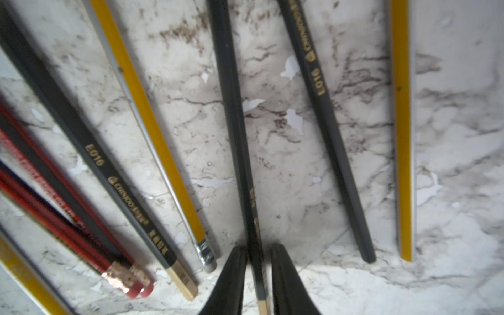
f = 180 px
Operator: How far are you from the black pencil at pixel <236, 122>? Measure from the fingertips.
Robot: That's about 0.068 m.
